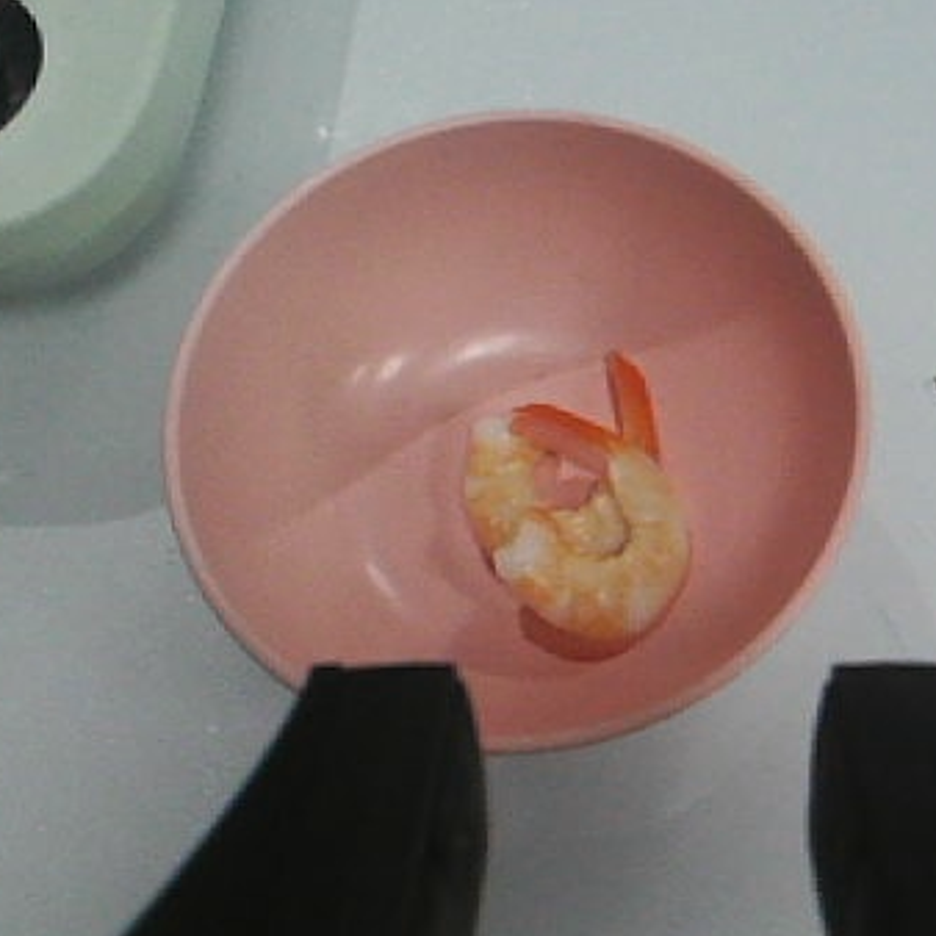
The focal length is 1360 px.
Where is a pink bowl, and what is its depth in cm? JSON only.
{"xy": [447, 281], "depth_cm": 31.3}
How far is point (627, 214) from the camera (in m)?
0.307
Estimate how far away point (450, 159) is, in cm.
29.5
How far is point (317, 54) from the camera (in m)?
0.376
